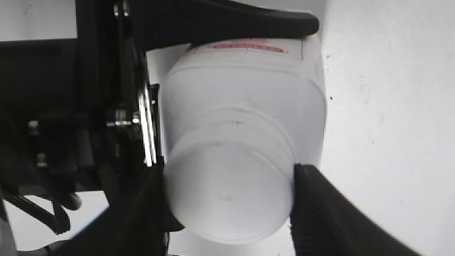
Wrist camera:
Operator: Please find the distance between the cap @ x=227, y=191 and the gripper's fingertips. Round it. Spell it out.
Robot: two centimetres
